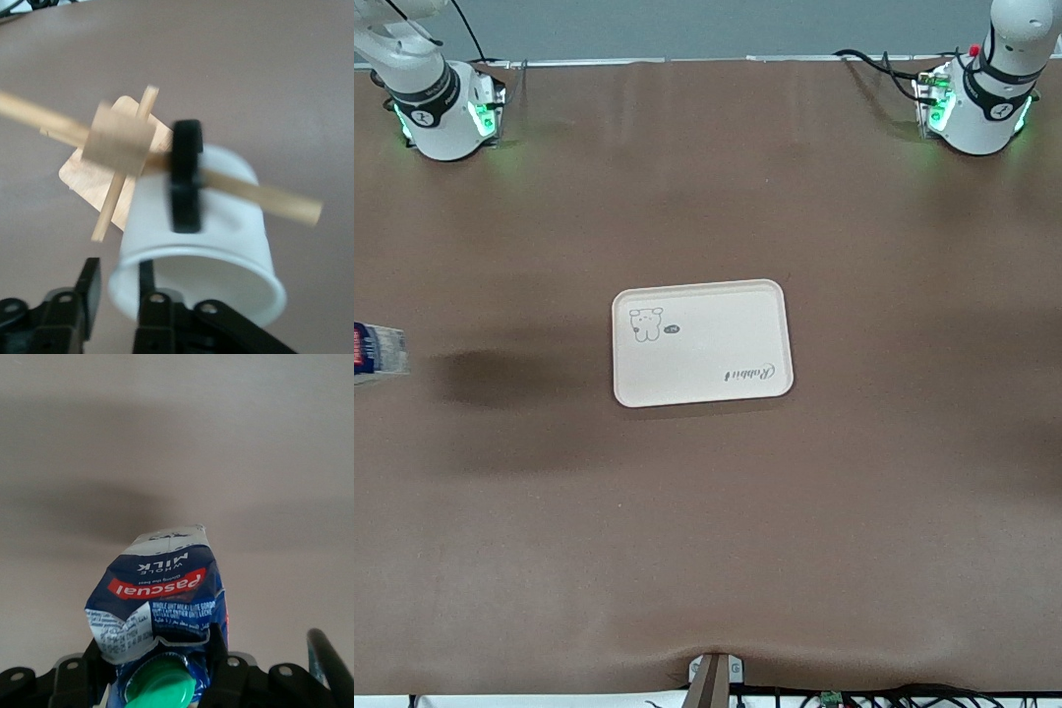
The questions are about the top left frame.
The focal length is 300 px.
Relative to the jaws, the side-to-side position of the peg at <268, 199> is 2.8 inches right.
